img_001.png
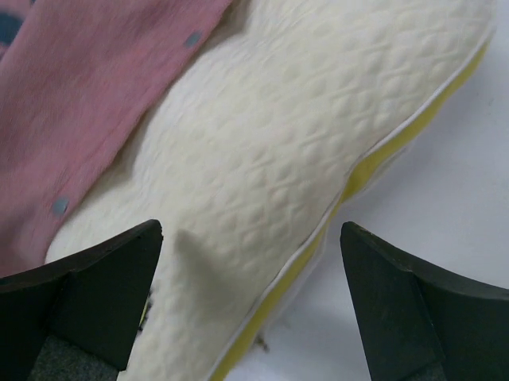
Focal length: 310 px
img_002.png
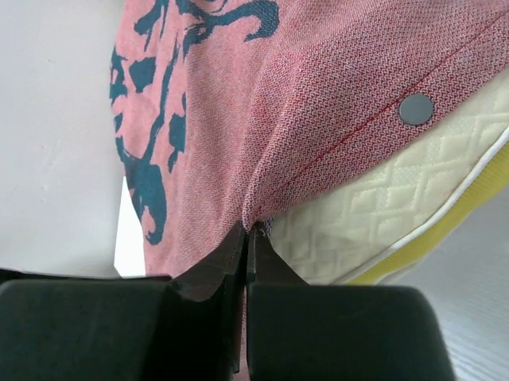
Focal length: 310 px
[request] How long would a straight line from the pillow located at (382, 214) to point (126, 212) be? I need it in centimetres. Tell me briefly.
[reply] Straight-line distance, the pillow located at (382, 214) to point (126, 212): 71.2 centimeters.
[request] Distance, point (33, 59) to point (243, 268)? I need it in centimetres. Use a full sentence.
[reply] Point (33, 59) and point (243, 268) are 81.1 centimeters apart.
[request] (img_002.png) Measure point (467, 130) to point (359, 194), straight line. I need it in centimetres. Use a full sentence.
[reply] The distance from point (467, 130) to point (359, 194) is 4.6 centimeters.
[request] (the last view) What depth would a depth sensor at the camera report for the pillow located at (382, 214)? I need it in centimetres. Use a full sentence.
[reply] Relative to the camera, the pillow located at (382, 214) sits at a depth of 13.0 centimeters.
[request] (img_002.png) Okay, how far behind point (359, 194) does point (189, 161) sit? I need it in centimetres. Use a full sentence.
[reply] From the viewpoint, point (189, 161) is farther than point (359, 194) by approximately 9.2 centimeters.
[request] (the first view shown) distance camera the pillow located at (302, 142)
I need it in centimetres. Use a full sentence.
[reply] Along the camera's viewing axis, the pillow located at (302, 142) is 14.8 centimeters out.
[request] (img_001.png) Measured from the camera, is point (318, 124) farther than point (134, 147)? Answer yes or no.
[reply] no
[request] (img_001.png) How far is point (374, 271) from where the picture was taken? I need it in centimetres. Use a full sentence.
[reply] The camera is separated from point (374, 271) by 10.4 centimeters.
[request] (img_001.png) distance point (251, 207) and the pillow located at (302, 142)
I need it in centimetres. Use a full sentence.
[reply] Going straight from point (251, 207) to the pillow located at (302, 142) covers 3.9 centimeters.
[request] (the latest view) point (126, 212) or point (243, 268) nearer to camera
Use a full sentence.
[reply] Out of point (126, 212) and point (243, 268), closest to the camera is point (243, 268).
